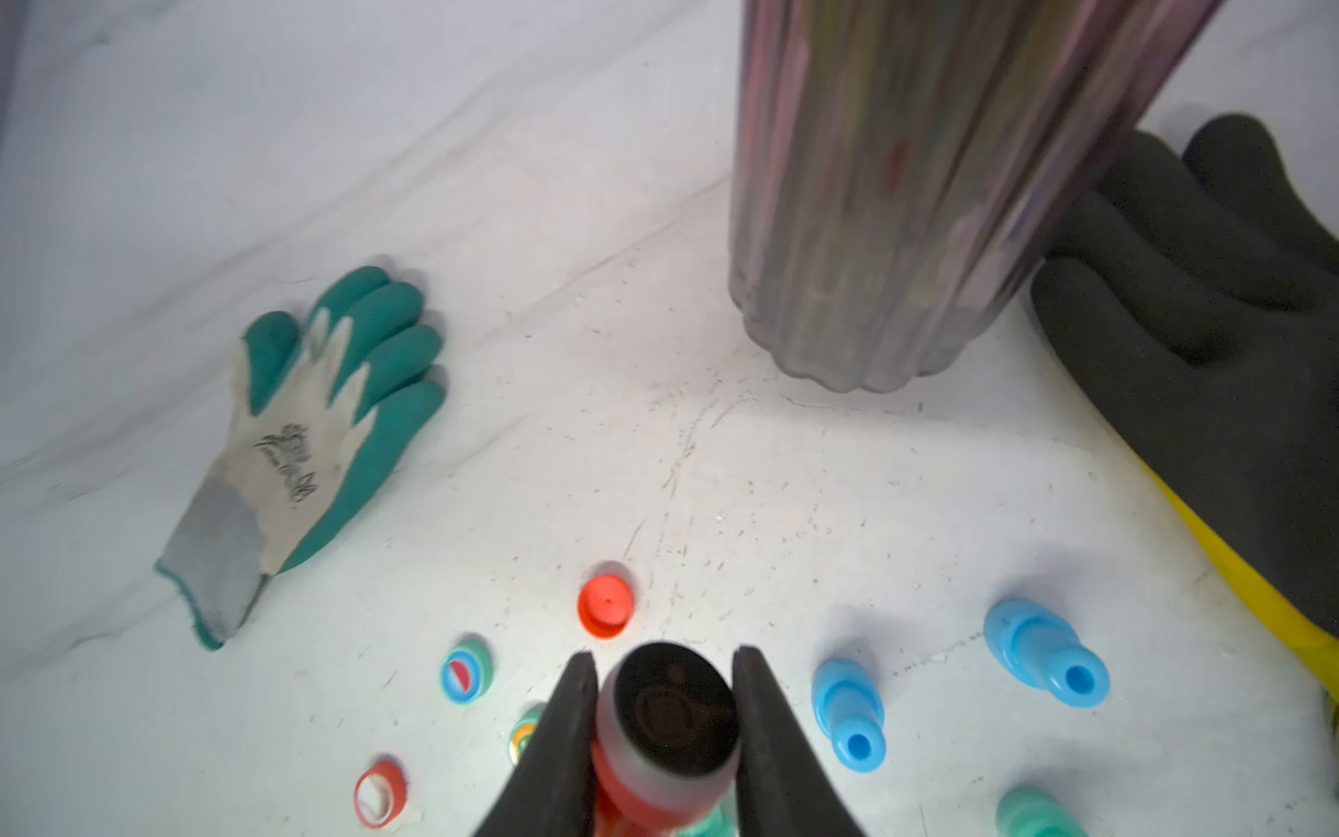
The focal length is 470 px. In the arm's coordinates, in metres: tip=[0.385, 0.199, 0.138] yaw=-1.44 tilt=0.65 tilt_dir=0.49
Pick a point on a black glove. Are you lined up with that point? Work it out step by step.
Black glove: at (1197, 327)
Where the gripper would land, going straight down: (664, 675)
Offset right in the image ≈ 0.162 m
Offset up in the image ≈ 0.086 m
Image right, in the arm's axes = (cos(yaw), sin(yaw)) = (cos(-1.44), sin(-1.44)) = (0.130, -0.991)
Image up, in the arm's axes = (-sin(yaw), cos(yaw)) = (0.991, 0.130)
Move = offset right * image right + offset up * image up = 0.162 * (0.130, -0.991) + 0.086 * (0.991, 0.130) = (0.106, -0.149) m
Goal = tip + move = (0.385, 0.199) + (0.106, -0.149) = (0.491, 0.050) m
Length of the move = sqrt(0.106^2 + (-0.149)^2) = 0.183 m
Lined up (within 0.02 m)? 0.183 >= 0.02, so no
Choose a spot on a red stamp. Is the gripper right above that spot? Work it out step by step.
Red stamp: at (667, 754)
Where the gripper would land, going straight down: (664, 675)
Offset right in the image ≈ 0.007 m
Offset up in the image ≈ -0.002 m
Image right, in the arm's axes = (cos(yaw), sin(yaw)) = (cos(-1.44), sin(-1.44)) = (0.130, -0.991)
Image up, in the arm's axes = (-sin(yaw), cos(yaw)) = (0.991, 0.130)
Move = offset right * image right + offset up * image up = 0.007 * (0.130, -0.991) + (-0.002) * (0.991, 0.130) = (-0.001, -0.007) m
Goal = tip + move = (0.385, 0.199) + (-0.001, -0.007) = (0.384, 0.192) m
Length of the move = sqrt((-0.001)^2 + (-0.007)^2) = 0.007 m
Lined up (within 0.02 m)? 0.007 < 0.02, so yes
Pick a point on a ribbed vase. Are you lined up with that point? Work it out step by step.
Ribbed vase: at (905, 217)
Where the gripper would land, going straight down: (664, 675)
Offset right in the image ≈ 0.049 m
Offset up in the image ≈ 0.084 m
Image right, in the arm's axes = (cos(yaw), sin(yaw)) = (cos(-1.44), sin(-1.44)) = (0.130, -0.991)
Image up, in the arm's axes = (-sin(yaw), cos(yaw)) = (0.991, 0.130)
Move = offset right * image right + offset up * image up = 0.049 * (0.130, -0.991) + 0.084 * (0.991, 0.130) = (0.090, -0.038) m
Goal = tip + move = (0.385, 0.199) + (0.090, -0.038) = (0.475, 0.161) m
Length of the move = sqrt(0.090^2 + (-0.038)^2) = 0.098 m
Lined up (within 0.02 m)? 0.098 >= 0.02, so no
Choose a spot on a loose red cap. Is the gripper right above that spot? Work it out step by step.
Loose red cap: at (604, 606)
Where the gripper would land, going straight down: (664, 675)
Offset right in the image ≈ -0.062 m
Offset up in the image ≈ -0.019 m (measured parallel to the ground, though from here the point appears above the landing spot)
Image right, in the arm's axes = (cos(yaw), sin(yaw)) = (cos(-1.44), sin(-1.44)) = (0.130, -0.991)
Image up, in the arm's axes = (-sin(yaw), cos(yaw)) = (0.991, 0.130)
Move = offset right * image right + offset up * image up = -0.062 * (0.130, -0.991) + (-0.019) * (0.991, 0.130) = (-0.027, 0.059) m
Goal = tip + move = (0.385, 0.199) + (-0.027, 0.059) = (0.358, 0.258) m
Length of the move = sqrt((-0.027)^2 + 0.059^2) = 0.065 m
Lined up (within 0.02 m)? 0.065 >= 0.02, so no
